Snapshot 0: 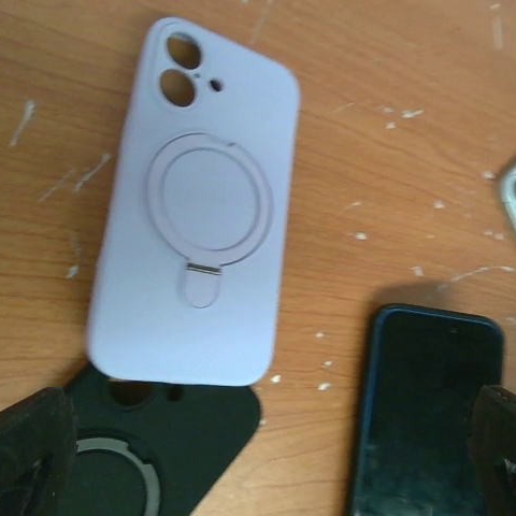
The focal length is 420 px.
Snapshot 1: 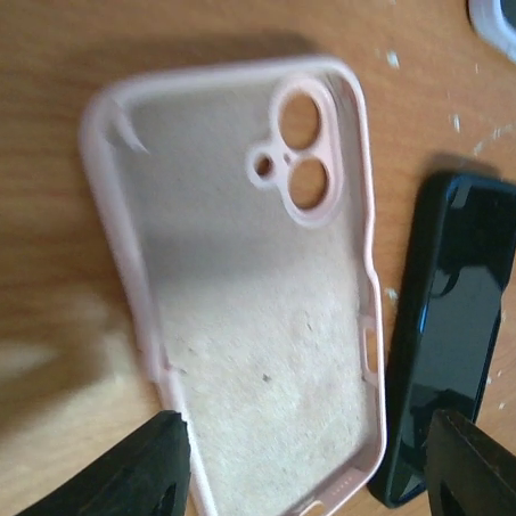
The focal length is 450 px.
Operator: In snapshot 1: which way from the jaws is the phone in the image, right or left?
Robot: Right
